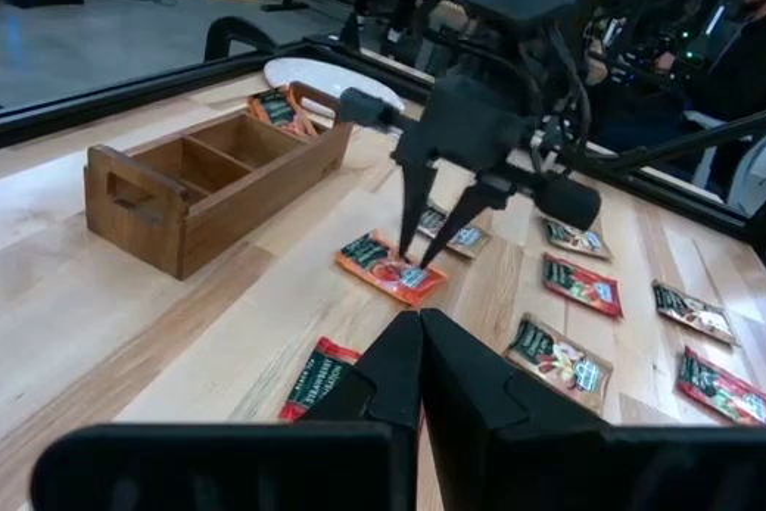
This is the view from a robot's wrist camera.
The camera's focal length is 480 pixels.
[INFO] tool tip to the wooden box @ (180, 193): 0.211 meters
